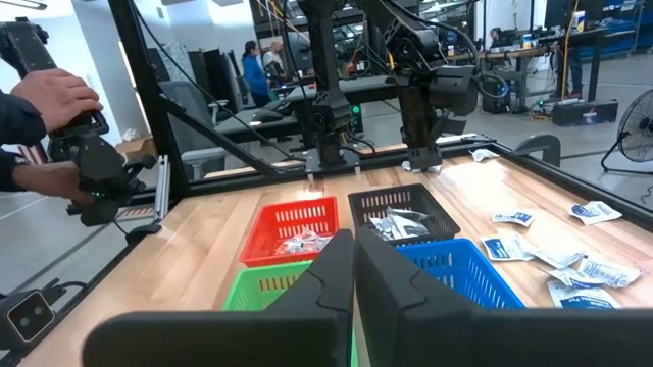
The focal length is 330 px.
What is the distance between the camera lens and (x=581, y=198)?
487 millimetres

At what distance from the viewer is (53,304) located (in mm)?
427

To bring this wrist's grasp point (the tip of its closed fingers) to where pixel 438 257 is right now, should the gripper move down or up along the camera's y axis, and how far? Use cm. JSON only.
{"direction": "down", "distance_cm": 5.4}

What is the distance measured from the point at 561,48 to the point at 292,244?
13.926ft

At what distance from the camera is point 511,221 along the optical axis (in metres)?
0.456

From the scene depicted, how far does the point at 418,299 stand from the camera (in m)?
0.062

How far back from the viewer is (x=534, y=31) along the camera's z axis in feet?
12.510

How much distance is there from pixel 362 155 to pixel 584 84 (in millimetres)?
4278

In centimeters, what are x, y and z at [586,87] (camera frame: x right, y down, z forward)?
(300.5, -112.2, 375.7)

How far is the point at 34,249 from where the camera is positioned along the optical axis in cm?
253.4

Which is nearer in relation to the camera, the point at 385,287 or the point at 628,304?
the point at 385,287

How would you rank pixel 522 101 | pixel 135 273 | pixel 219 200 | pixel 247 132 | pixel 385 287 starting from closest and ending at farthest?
1. pixel 385 287
2. pixel 135 273
3. pixel 219 200
4. pixel 247 132
5. pixel 522 101

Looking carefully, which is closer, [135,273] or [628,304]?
[628,304]

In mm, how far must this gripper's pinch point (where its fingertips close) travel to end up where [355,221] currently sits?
349

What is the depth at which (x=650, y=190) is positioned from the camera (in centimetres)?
208.9

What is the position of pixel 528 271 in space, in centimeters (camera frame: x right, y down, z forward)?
(22.1, 9.4, 35.7)

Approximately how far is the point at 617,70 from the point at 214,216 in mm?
5552

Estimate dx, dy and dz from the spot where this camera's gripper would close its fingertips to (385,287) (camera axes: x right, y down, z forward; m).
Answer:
(0.002, 0.003, -0.039)

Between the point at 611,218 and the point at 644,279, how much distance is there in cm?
12.7

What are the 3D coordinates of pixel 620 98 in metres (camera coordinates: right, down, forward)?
(3.187, -0.930, 3.521)

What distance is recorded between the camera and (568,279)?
32.2cm

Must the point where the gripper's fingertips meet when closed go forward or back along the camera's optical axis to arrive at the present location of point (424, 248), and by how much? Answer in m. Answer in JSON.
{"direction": "forward", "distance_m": 0.222}

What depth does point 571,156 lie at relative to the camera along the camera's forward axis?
2.800m

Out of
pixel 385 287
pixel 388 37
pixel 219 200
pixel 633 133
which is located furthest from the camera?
pixel 633 133

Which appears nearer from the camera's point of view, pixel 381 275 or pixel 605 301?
pixel 381 275

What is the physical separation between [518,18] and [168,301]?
5057 mm

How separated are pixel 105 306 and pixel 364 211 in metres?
0.361
